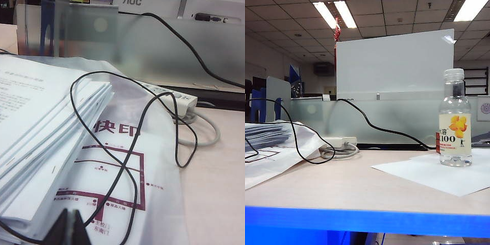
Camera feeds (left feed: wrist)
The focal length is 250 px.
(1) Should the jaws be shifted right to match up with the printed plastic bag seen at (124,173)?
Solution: Yes
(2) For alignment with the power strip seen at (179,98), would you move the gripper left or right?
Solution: I'd say right.
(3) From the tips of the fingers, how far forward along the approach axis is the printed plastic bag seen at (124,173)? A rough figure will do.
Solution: 7 in ahead.
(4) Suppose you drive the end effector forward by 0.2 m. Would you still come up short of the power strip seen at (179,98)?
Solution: Yes
